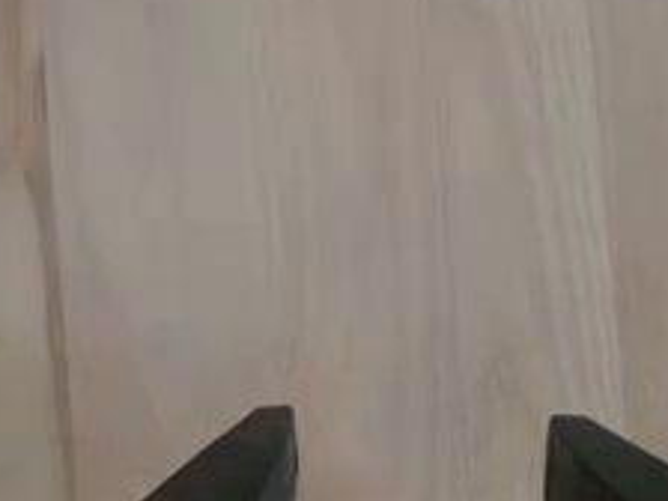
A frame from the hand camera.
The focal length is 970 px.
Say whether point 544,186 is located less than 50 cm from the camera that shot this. yes
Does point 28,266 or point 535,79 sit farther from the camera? point 535,79
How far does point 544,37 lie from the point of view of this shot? 25.4 cm
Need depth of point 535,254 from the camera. 24.8 cm
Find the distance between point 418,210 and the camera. 23.8 cm
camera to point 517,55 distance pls 25.1 cm
